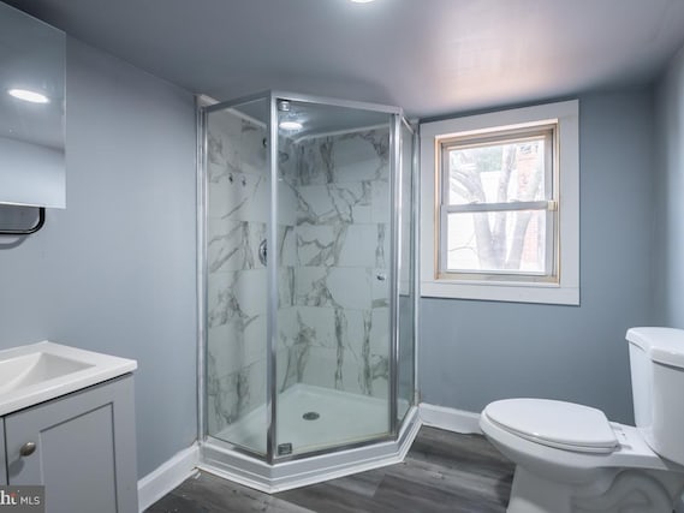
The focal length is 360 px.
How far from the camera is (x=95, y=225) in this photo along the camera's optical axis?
5.00ft

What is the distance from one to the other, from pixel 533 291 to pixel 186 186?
2.09m

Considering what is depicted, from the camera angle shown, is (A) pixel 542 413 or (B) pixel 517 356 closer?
(A) pixel 542 413

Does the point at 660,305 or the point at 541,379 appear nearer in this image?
the point at 660,305

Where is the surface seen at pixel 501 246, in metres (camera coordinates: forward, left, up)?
(2.29, -1.03, 0.06)

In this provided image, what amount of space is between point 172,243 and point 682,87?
2.50 metres

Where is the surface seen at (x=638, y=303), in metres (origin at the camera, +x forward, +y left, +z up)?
(1.91, -1.61, -0.25)

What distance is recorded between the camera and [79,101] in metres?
1.47

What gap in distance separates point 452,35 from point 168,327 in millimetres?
1892

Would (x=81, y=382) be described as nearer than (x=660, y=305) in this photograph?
Yes

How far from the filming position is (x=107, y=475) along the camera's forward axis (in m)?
1.09

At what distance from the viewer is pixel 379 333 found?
236 cm

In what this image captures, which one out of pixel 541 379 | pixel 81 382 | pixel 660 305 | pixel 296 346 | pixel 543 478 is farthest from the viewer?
pixel 296 346

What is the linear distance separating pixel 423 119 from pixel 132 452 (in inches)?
91.4

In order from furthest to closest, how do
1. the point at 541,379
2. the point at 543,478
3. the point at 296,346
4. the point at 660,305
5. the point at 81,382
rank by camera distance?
the point at 296,346
the point at 541,379
the point at 660,305
the point at 543,478
the point at 81,382

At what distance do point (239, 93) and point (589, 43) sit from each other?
168 cm

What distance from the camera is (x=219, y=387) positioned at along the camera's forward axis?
2.13 metres

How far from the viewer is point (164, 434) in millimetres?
1821

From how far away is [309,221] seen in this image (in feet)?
8.55

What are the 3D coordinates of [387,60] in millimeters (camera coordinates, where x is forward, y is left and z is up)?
(1627, -210, 897)

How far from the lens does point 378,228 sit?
2355 millimetres

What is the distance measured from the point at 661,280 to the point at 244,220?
7.39 feet

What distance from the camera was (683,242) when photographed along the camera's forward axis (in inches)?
61.4
